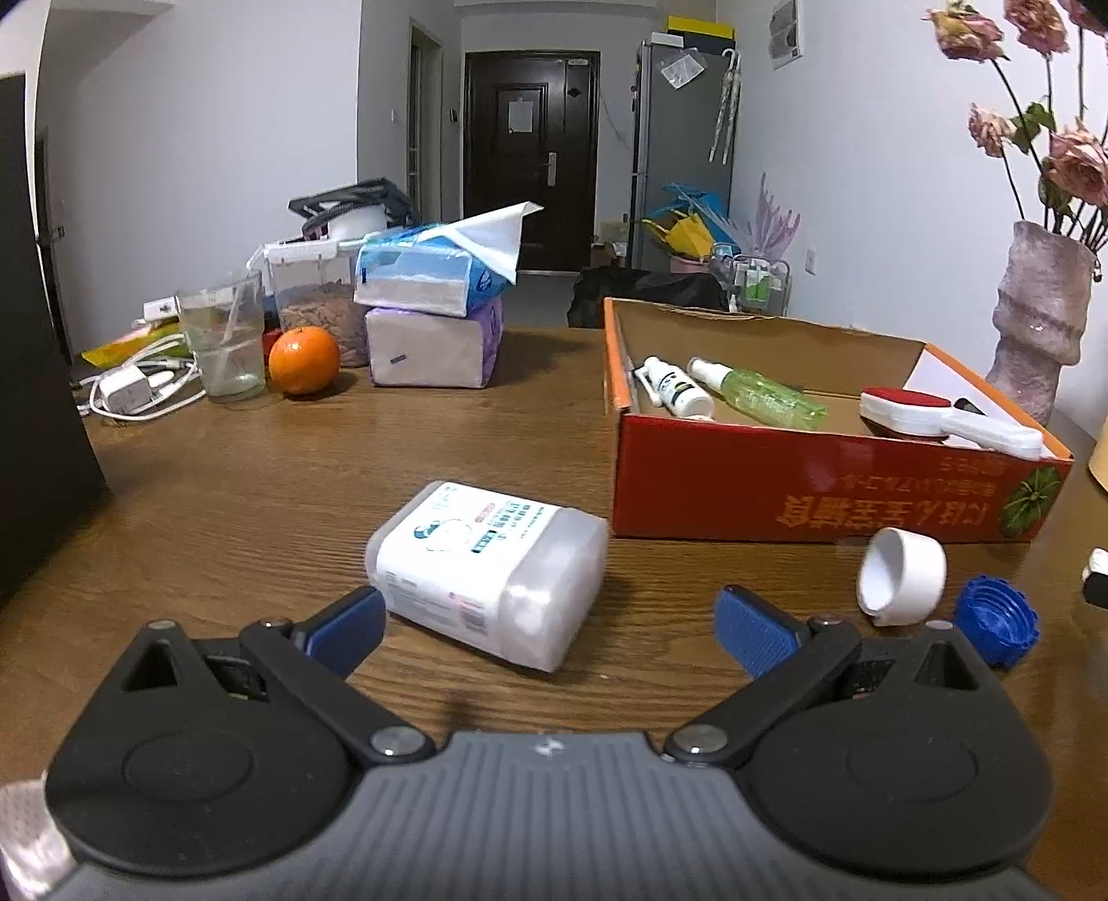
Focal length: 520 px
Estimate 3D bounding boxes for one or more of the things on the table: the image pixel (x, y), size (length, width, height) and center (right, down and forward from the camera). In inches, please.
white plastic container: [515, 580]; [3.3, 2.2, 1.7]; [-1.0, 2.1, 8.0] in

